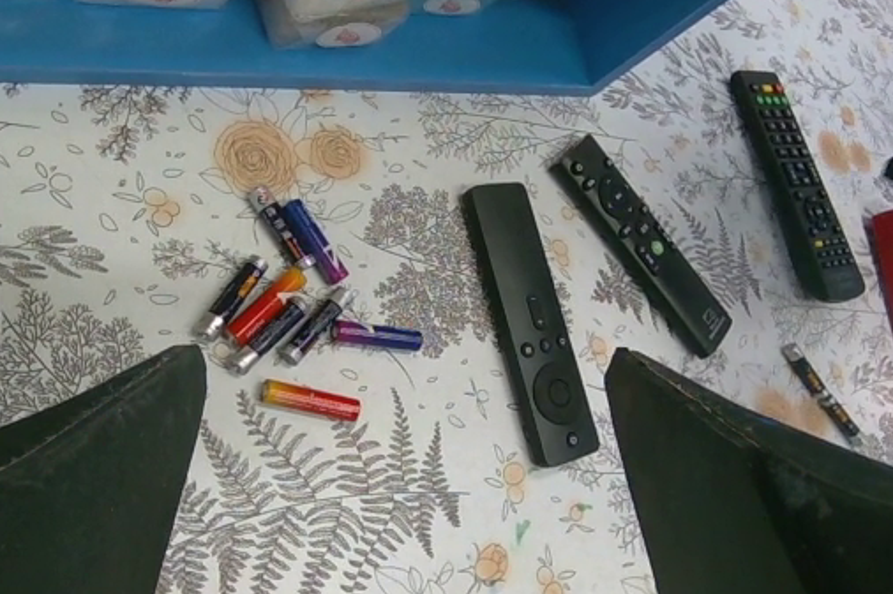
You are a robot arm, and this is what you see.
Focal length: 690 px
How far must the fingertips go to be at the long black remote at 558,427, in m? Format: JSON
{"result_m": 0.219}

